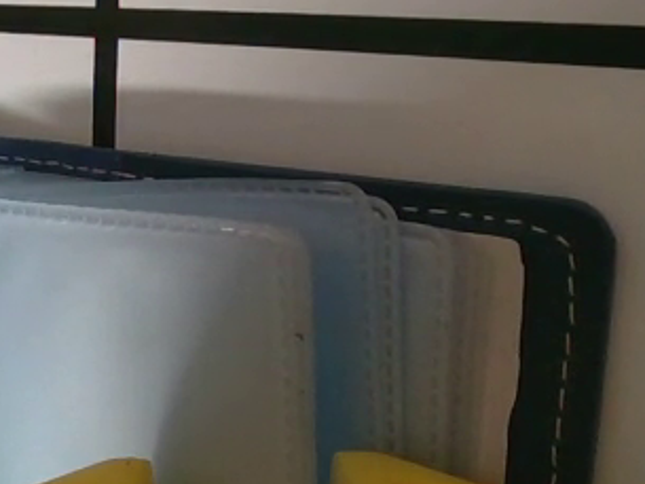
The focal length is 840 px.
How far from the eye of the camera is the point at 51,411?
0.338 feet

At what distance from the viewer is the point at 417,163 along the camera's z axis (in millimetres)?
92

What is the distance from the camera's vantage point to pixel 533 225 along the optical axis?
8.7 centimetres

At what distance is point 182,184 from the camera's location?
9.9 cm

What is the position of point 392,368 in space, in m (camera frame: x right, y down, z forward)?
(0.007, 0.013, 0.090)

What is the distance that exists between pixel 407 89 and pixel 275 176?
1.9cm

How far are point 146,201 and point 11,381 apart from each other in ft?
0.107

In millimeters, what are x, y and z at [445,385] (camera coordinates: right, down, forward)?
(13, 15, 90)

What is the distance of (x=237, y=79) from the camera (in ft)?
0.325

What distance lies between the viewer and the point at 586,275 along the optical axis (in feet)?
0.280

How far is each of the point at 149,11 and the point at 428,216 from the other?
0.044 metres

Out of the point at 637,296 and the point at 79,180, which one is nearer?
the point at 637,296

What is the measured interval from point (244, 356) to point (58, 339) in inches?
1.00

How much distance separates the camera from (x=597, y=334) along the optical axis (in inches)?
3.38

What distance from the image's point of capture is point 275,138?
0.098 m

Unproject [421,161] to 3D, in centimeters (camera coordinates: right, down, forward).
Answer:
(1.1, -0.9, 9.1)

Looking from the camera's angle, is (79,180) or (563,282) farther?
(79,180)

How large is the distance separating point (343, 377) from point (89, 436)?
0.034m

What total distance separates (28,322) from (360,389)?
0.042m

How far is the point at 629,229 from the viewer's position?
0.276 ft
